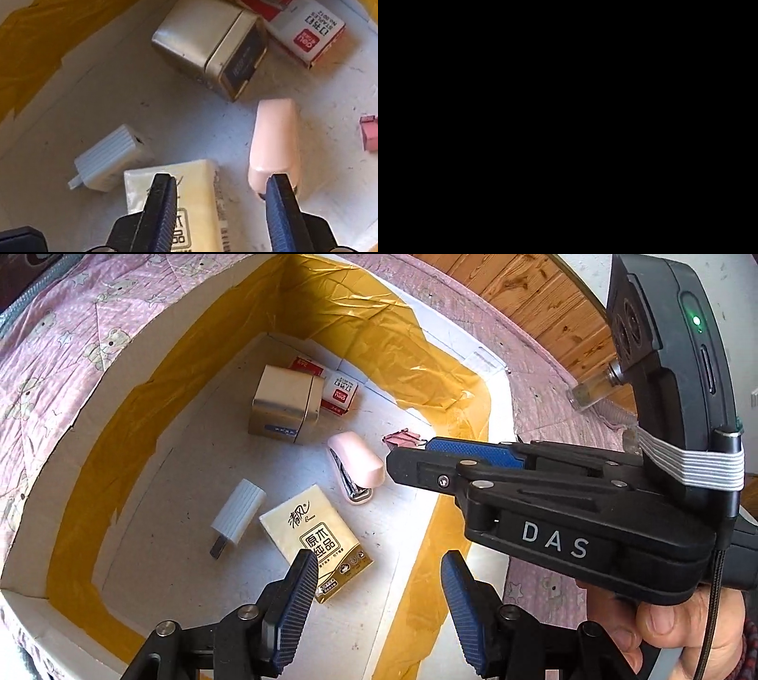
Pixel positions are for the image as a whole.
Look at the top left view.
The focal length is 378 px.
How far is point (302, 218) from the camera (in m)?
0.10
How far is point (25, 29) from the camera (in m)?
0.22
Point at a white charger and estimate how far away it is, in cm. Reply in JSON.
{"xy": [109, 160], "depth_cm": 21.9}
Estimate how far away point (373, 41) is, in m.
0.24
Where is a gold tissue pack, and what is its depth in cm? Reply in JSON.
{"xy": [188, 233], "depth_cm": 19.7}
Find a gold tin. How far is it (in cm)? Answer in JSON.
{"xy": [209, 41], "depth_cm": 21.1}
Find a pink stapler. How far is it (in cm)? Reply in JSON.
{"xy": [275, 144], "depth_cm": 18.6}
